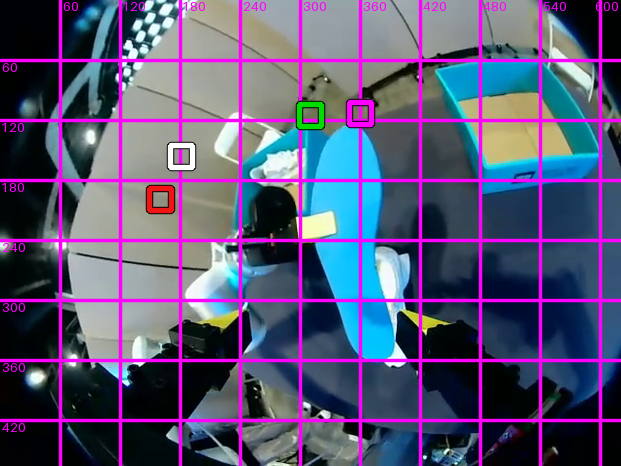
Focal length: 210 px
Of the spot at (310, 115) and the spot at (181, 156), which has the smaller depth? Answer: spot at (181, 156)
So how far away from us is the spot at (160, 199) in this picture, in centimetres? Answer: 128
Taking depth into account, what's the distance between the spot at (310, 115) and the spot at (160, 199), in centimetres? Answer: 174
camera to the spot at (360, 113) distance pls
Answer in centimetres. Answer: 157
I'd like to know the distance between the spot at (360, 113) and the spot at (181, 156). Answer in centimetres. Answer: 163
